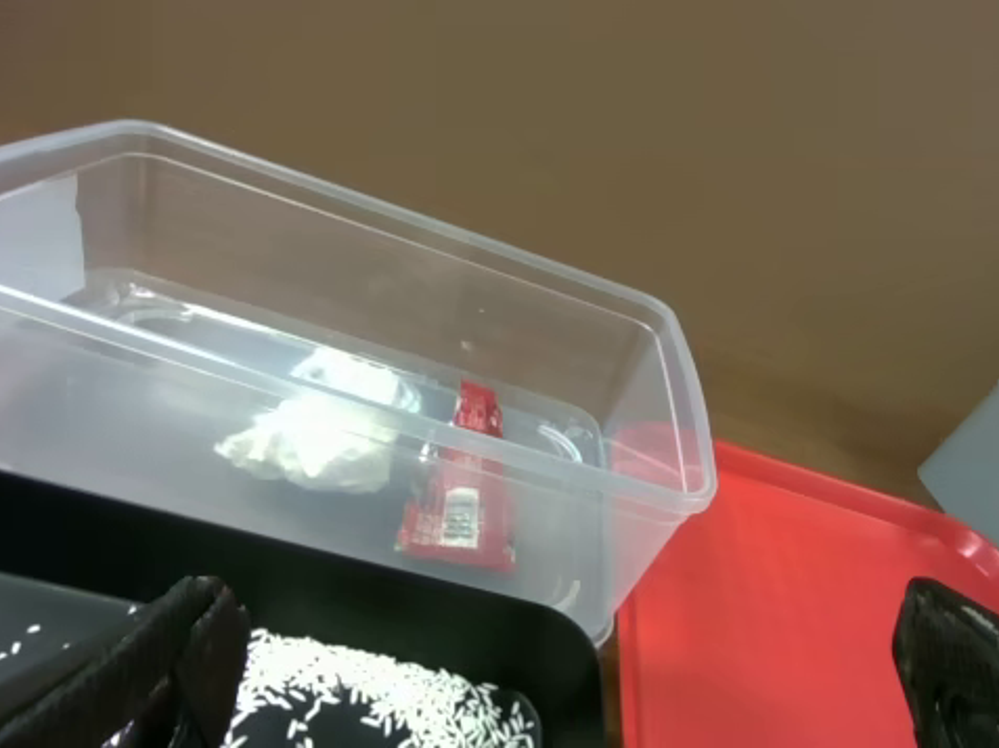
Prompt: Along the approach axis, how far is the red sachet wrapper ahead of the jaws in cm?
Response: 13.7 cm

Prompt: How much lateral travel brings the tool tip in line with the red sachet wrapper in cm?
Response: 4.4 cm to the left

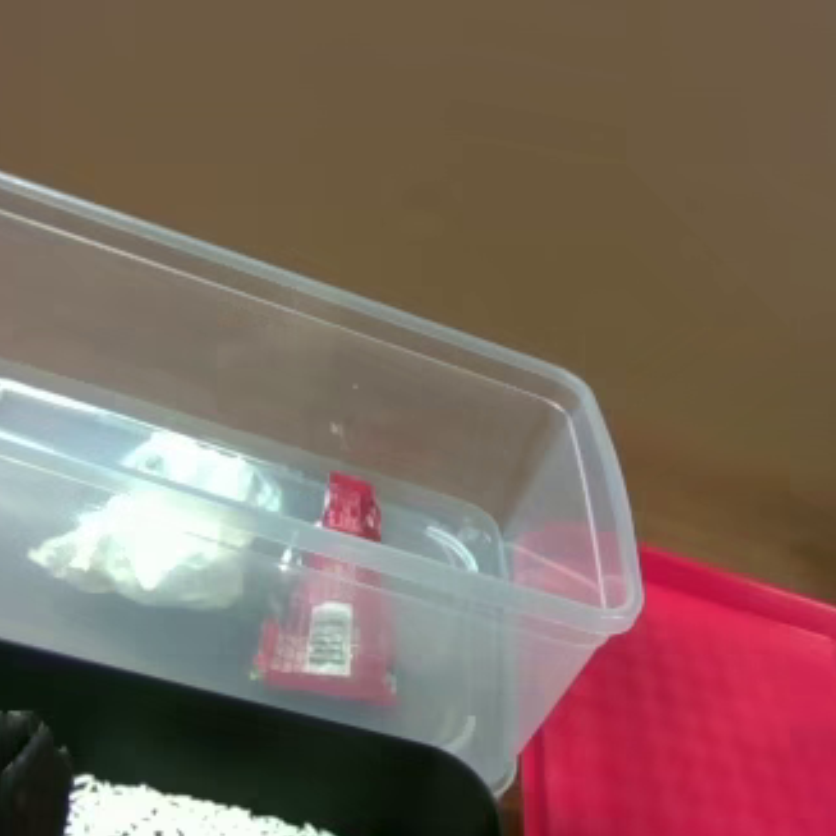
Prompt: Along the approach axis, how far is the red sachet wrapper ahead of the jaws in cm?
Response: 13.7 cm

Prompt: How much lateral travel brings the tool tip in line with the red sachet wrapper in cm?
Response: 4.4 cm to the left

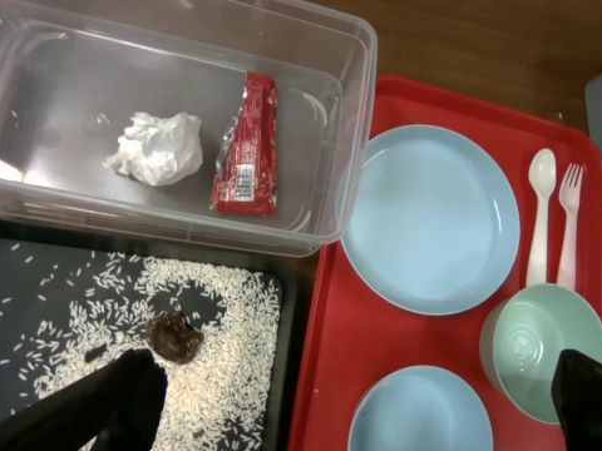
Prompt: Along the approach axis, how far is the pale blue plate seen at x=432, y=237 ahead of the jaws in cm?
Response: 28.1 cm

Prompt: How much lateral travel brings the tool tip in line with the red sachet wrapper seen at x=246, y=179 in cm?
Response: 9.9 cm to the left

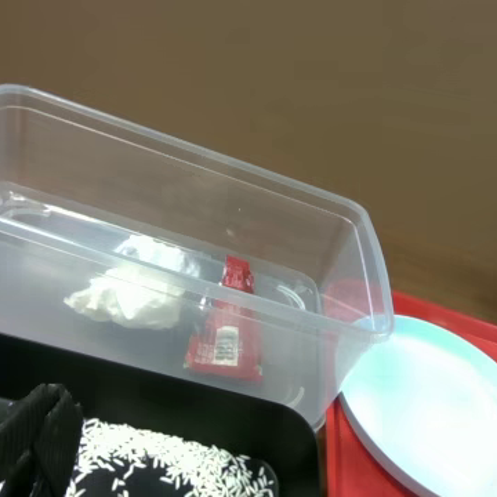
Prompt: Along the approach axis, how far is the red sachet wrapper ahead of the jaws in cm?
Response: 13.4 cm

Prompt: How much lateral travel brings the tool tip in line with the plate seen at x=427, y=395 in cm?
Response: 10.9 cm to the right

